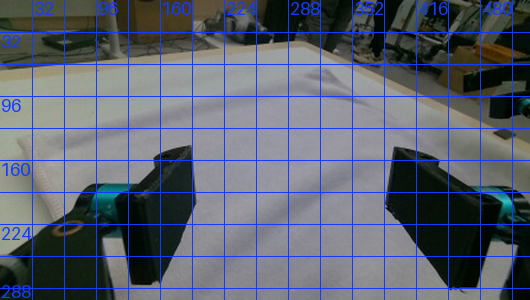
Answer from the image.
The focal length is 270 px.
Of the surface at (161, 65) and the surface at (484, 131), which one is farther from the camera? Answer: the surface at (484, 131)
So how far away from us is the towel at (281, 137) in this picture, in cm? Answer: 28.6cm
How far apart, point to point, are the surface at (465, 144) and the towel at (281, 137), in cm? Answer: 25.6cm
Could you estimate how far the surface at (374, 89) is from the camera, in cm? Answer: 45.1cm
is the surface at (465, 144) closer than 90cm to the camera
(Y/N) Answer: Y
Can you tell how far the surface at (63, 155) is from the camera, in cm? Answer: 21.0cm
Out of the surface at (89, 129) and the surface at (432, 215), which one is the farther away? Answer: the surface at (89, 129)
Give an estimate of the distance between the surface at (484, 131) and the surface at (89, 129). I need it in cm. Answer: 54.8cm
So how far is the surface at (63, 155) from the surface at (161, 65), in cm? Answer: 20.1cm
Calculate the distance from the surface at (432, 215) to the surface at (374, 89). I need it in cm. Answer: 41.5cm
